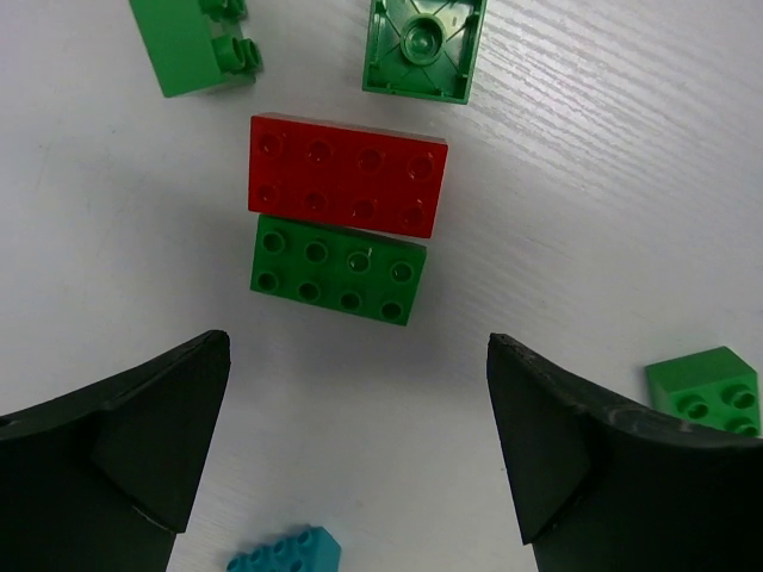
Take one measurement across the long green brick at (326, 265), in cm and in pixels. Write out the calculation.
True size ≈ 6.2 cm
Edge pixels: (254, 250), (418, 286)
Apparent size = √((418 - 254)² + (286 - 250)²) = 168 px
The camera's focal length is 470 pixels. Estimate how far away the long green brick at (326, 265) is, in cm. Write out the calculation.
Distance from the camera = focal length × true size / apparent size = 470 × 6.2 / 168 = 17.3 cm
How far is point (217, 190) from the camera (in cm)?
17.7
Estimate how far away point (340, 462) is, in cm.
22.9
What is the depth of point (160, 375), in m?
0.104
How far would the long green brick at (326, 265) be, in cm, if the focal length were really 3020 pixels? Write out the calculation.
Distance from the camera = focal length × true size / apparent size = 3020 × 6.2 / 168 = 111.5 cm
